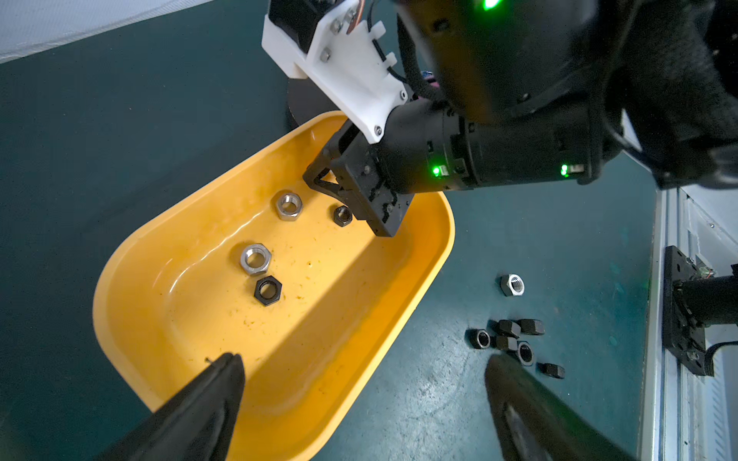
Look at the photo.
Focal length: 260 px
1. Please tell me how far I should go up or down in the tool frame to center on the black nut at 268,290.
Down: 6.0 cm.
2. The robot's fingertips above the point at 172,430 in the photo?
Yes.
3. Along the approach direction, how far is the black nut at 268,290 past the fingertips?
About 11.2 cm.
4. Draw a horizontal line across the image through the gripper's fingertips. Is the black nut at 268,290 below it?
No.
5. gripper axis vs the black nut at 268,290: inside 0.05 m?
No.
